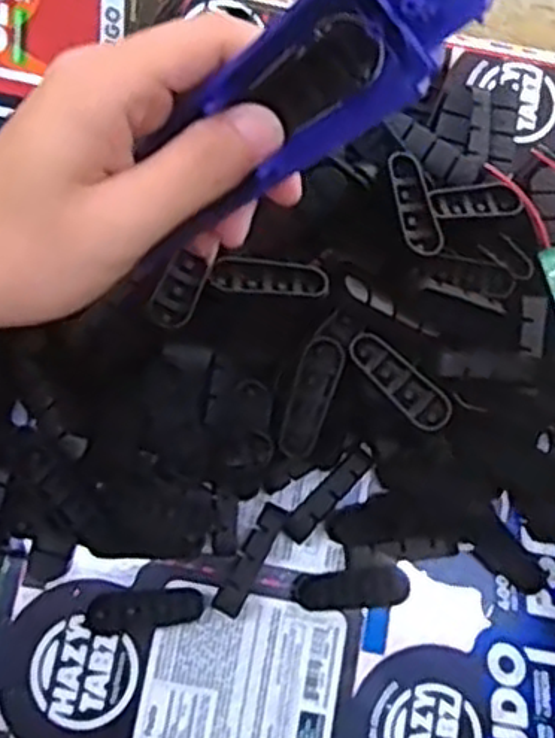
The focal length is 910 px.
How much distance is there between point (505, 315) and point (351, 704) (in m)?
0.18

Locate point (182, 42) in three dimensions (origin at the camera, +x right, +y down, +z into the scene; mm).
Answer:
(-28, -95, 257)

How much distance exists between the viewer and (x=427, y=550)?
0.39 metres

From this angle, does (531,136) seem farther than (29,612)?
Yes

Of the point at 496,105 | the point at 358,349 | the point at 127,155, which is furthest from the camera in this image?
the point at 496,105

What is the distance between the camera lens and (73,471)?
0.38 meters

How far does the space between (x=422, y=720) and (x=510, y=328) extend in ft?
0.55

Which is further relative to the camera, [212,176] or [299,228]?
[299,228]

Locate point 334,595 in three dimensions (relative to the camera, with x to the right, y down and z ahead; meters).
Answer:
(0.024, 0.094, 0.394)

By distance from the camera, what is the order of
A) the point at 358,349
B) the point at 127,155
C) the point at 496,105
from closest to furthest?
the point at 127,155 < the point at 358,349 < the point at 496,105

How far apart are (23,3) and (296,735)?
34.8 cm

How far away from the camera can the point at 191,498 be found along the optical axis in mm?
392

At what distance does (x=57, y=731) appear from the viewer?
0.39 meters

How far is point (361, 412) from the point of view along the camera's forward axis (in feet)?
1.28

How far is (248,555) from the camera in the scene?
0.39 metres

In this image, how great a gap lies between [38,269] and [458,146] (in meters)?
0.22

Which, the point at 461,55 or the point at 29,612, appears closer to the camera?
the point at 29,612

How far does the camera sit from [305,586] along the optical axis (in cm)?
39.6

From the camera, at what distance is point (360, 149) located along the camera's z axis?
15.48 inches

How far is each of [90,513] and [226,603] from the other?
0.07m

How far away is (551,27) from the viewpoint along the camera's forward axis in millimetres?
452

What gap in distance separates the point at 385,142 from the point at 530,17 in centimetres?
12.6

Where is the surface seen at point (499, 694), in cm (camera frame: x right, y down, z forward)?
(9.3, 13.5, 39.9)
